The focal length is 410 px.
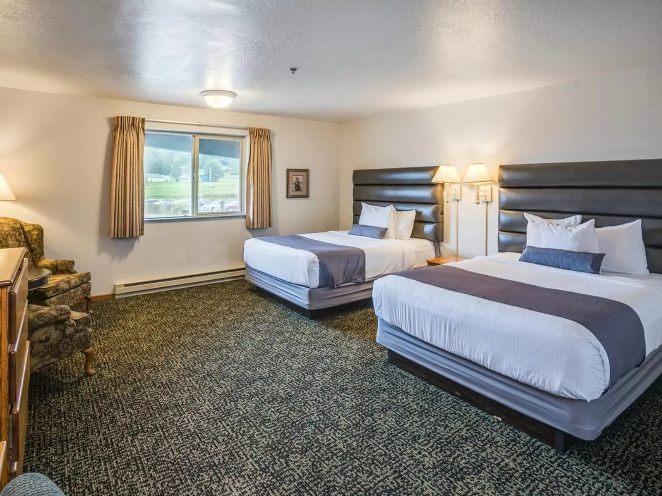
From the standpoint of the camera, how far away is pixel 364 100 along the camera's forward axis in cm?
491

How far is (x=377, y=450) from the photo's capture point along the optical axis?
7.18 feet

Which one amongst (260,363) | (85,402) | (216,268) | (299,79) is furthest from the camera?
(216,268)

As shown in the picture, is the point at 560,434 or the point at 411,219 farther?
the point at 411,219

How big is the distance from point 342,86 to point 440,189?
6.14 ft

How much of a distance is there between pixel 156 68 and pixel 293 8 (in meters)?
1.74

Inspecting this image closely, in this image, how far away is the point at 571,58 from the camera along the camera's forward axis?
3288 millimetres

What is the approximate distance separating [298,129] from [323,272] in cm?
307

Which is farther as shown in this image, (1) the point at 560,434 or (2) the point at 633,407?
(2) the point at 633,407

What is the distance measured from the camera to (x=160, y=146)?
535cm

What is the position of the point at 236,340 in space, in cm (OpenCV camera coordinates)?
(-87, 85, 369)

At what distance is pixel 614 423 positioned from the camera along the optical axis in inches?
97.1

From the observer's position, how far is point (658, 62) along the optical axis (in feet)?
11.3

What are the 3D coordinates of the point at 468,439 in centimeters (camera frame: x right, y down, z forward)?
(77, 108, 231)

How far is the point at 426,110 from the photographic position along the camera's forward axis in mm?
5341

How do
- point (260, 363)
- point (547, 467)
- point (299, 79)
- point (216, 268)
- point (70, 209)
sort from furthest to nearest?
point (216, 268)
point (70, 209)
point (299, 79)
point (260, 363)
point (547, 467)

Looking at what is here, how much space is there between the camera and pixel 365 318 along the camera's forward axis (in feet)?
14.2

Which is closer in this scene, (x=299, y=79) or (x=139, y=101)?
(x=299, y=79)

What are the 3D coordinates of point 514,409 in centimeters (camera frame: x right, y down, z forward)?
(106, 93, 239)

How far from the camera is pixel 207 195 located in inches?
227

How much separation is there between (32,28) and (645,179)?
4732 millimetres

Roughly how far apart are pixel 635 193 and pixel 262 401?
3488 millimetres

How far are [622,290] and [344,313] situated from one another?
8.32 ft
